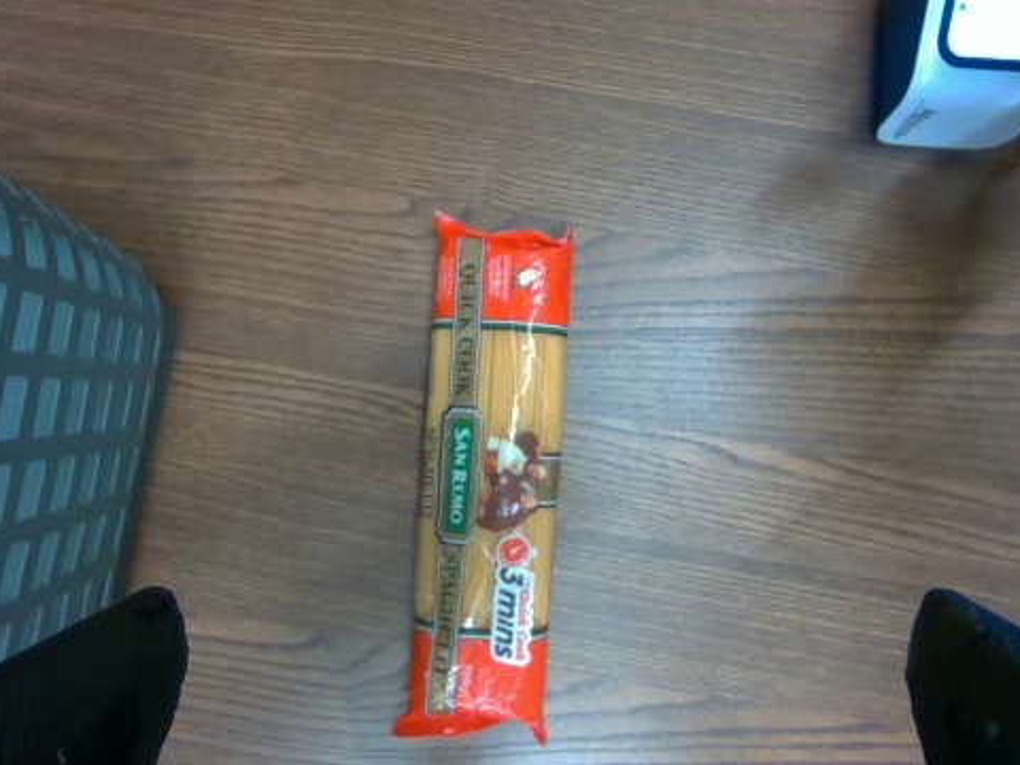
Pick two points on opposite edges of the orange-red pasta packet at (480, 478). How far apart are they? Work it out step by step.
Real size ~ 8.1 cm
Edges: (423, 476), (557, 483)
Apparent size = sqrt((557 - 423)**2 + (483 - 476)**2) = 134 px
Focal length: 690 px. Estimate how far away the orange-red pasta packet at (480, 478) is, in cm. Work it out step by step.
Depth = focal length * real size / apparent size = 690 * 8.1 / 134 = 41.7 cm
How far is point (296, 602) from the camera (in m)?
0.438
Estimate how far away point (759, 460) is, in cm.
44.6
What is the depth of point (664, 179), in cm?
45.4
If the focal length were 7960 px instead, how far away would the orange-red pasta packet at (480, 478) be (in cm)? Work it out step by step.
Depth = focal length * real size / apparent size = 7960 * 8.1 / 134 = 481.2 cm
